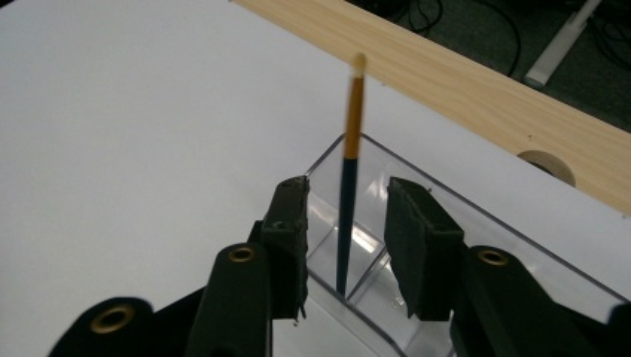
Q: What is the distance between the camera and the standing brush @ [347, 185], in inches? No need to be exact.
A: It's about 6 inches away.
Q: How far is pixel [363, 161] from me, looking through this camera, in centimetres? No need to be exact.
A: Somewhere near 25 centimetres.
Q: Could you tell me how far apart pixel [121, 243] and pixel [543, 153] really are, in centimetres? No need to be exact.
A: About 34 centimetres.
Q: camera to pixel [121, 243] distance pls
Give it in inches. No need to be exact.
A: About 9 inches from the camera.
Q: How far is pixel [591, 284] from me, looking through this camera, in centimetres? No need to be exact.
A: The depth is 20 centimetres.
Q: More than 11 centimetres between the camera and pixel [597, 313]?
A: yes
